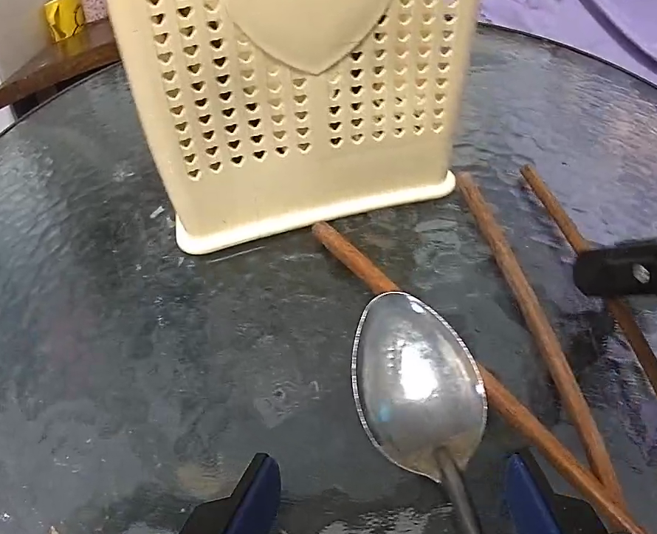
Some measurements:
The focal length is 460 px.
From the camera's viewpoint, is the surface at (496, 258) closer in than the surface at (413, 340)? True or false? False
camera-to-surface at (52, 379) minus camera-to-surface at (215, 521)? Approximately 8.2 centimetres
Which is farther away in this picture, the surface at (290, 472) or the surface at (475, 217)? The surface at (475, 217)
From the camera, how far is the surface at (77, 96)? Approximately 41.7 centimetres
How far is the surface at (475, 217) located from the surface at (77, 96)? Approximately 44.1 centimetres
